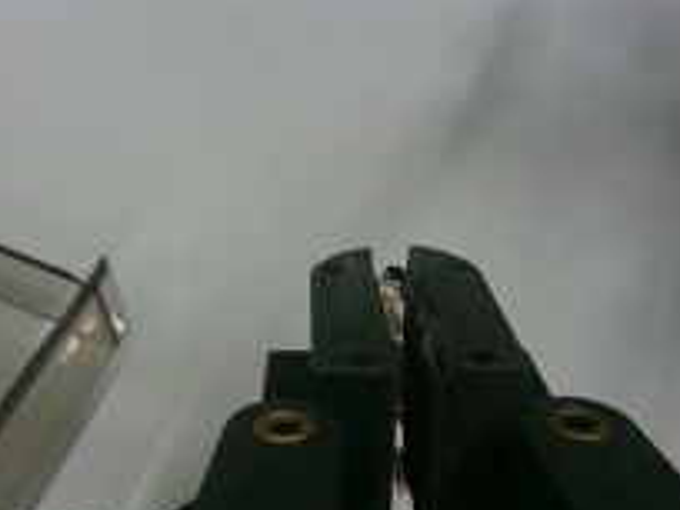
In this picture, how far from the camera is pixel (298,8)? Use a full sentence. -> The range from the camera to pixel (298,8) is 29.7 centimetres.
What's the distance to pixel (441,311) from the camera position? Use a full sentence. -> Pixel (441,311) appears at a camera distance of 8.7 centimetres.
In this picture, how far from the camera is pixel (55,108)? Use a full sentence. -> Pixel (55,108) appears at a camera distance of 26.4 centimetres.
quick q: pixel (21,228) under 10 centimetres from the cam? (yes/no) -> no
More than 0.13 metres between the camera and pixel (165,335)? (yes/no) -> yes
